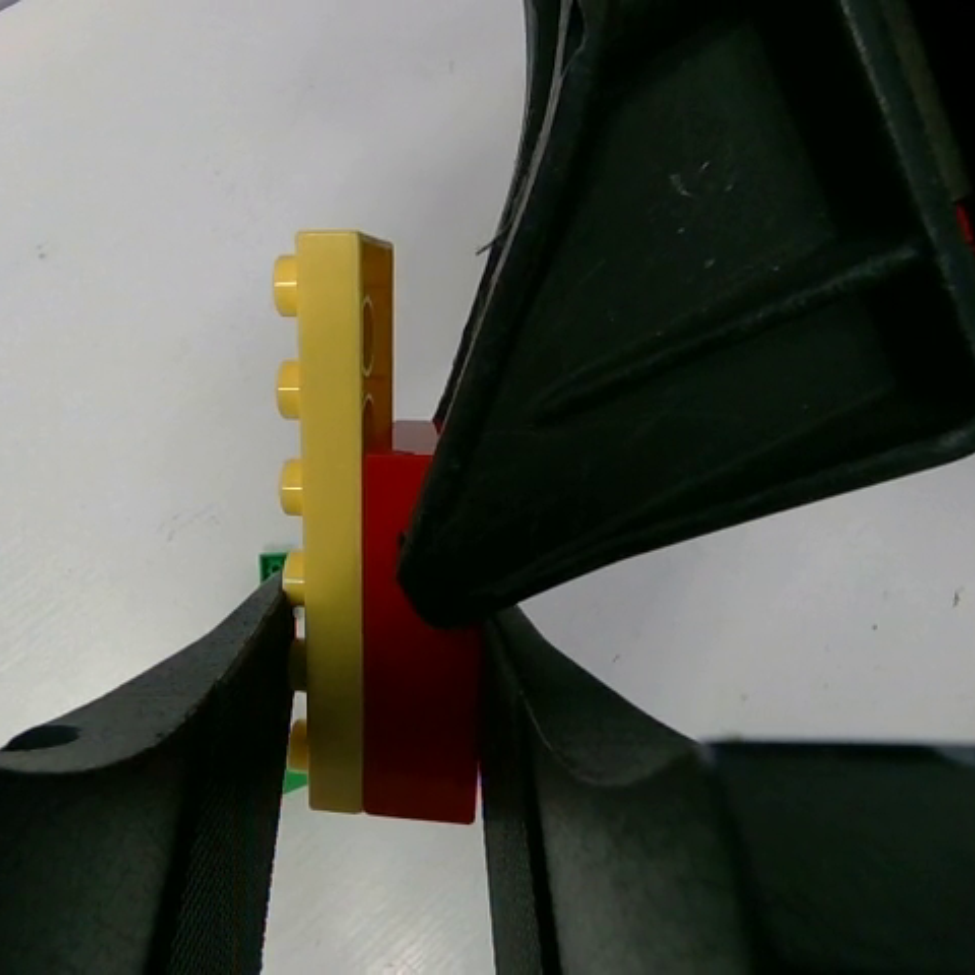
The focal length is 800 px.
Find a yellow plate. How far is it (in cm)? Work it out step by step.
Position in the image: (330, 508)
Edges: (333, 232), (333, 809)
Size in the image = 809 - 232 = 577 px
Physical size ≈ 9.3 cm
Depth = focal length * physical size / size in the image = 800 * 9.3 / 577 = 12.9 cm
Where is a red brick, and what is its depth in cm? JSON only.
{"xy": [421, 630], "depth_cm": 12.7}
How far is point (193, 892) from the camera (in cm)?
7.7
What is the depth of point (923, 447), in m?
0.093
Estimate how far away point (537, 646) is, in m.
0.106
